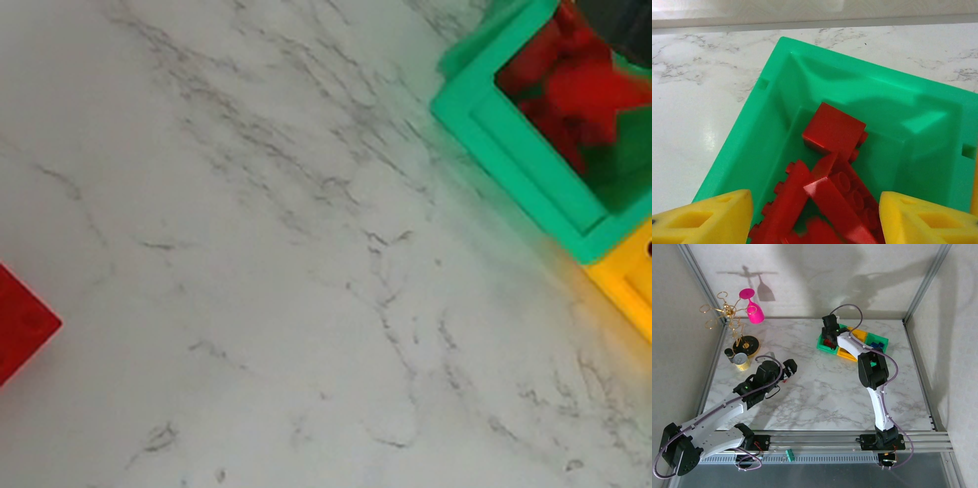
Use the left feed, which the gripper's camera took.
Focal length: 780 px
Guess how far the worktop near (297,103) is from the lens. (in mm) 353 millimetres
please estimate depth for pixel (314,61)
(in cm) 36.8 centimetres
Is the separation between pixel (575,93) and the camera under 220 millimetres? no
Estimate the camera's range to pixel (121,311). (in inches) 10.8 inches
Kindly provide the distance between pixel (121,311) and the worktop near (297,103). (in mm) 132 millimetres
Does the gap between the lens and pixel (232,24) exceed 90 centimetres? no
